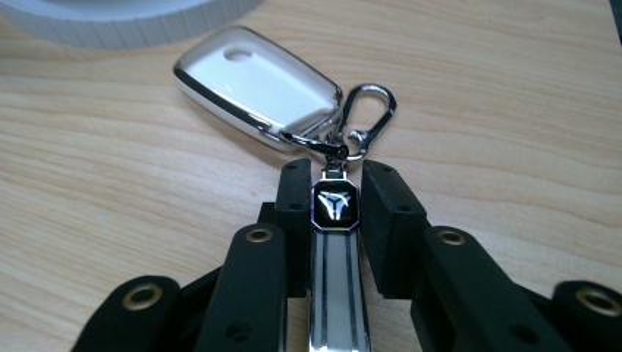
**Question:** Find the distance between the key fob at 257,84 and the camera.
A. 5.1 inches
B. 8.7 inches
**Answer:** A.

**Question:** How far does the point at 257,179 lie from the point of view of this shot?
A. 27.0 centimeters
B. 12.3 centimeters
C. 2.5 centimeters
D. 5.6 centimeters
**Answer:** B.

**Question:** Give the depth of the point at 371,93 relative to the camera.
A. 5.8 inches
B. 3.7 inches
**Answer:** A.

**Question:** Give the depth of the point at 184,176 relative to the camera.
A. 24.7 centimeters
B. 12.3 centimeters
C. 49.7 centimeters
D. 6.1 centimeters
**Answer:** B.

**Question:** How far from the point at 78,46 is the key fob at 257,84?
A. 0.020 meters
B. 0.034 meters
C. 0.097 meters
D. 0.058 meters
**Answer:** C.

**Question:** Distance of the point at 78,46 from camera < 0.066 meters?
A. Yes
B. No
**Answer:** B.

